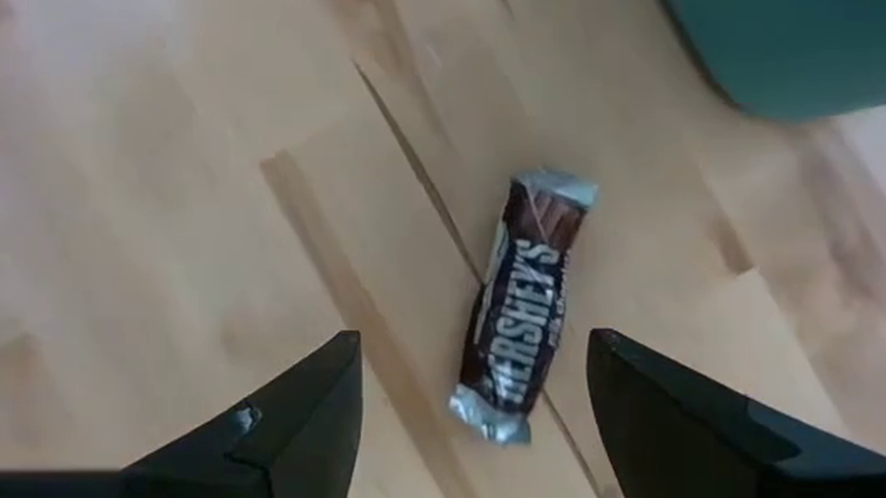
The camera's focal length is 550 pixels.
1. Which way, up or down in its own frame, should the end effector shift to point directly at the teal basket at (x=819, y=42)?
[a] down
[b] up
[b]
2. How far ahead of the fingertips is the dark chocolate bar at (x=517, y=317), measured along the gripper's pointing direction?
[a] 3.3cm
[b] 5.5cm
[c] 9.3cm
[b]
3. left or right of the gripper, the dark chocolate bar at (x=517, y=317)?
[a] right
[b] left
[a]
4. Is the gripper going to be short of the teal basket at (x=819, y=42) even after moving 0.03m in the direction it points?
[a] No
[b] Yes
[b]
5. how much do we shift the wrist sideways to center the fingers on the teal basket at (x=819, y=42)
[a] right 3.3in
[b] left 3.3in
[a]
